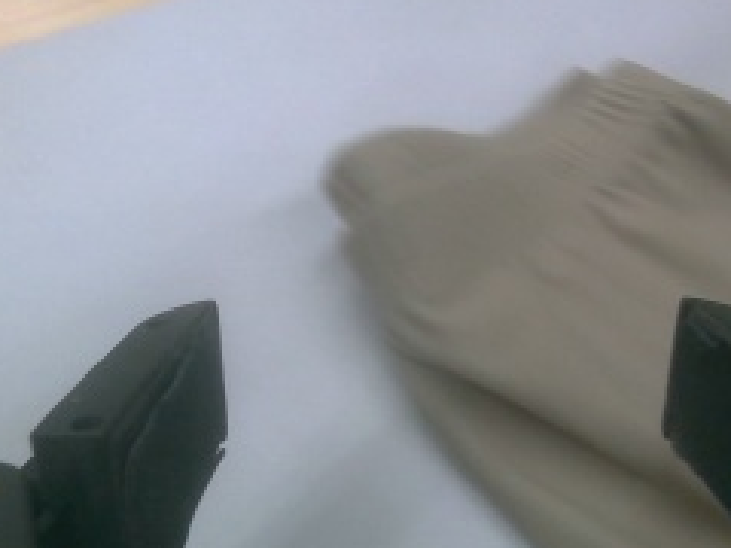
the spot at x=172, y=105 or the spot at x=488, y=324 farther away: the spot at x=172, y=105
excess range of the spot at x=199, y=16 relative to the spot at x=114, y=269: 8.2 centimetres
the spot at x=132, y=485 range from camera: 6.7 centimetres
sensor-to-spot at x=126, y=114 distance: 22.3 centimetres
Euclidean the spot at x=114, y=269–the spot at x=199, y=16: 12.9 centimetres
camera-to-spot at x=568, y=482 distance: 14.4 centimetres
